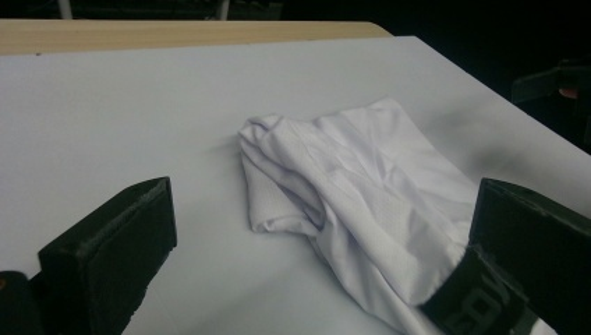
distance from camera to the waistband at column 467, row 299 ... 15.9 centimeters
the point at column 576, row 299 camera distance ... 6.1 centimeters
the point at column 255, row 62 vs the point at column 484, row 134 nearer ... The point at column 255, row 62
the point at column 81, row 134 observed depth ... 20.1 centimeters
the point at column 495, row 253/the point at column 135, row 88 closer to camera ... The point at column 495, row 253
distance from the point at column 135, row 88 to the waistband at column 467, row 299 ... 27.4 centimeters
